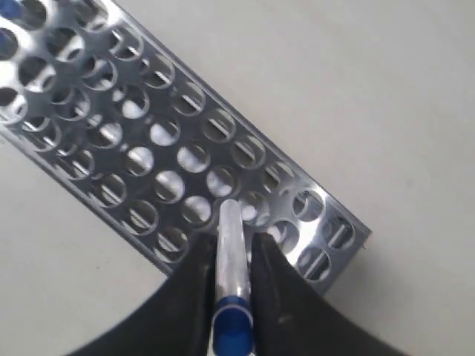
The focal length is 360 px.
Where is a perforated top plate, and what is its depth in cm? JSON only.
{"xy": [101, 105], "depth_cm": 23.5}
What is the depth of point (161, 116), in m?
0.240
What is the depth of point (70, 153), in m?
0.232
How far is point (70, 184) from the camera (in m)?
0.227
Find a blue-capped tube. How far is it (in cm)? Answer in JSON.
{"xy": [233, 340], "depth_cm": 8.5}
